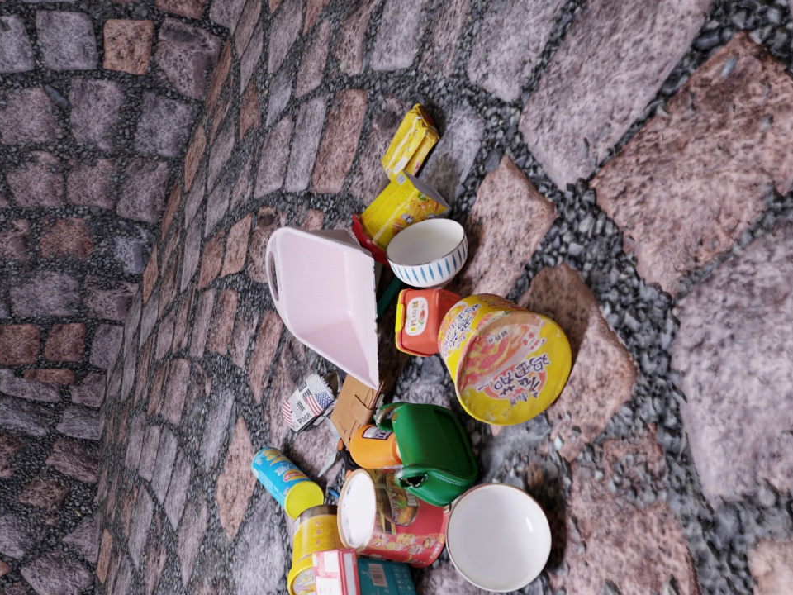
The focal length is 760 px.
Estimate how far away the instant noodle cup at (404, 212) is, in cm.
116.7
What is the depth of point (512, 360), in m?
0.825
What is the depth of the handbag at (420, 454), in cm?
97.2
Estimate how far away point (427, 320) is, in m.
1.024
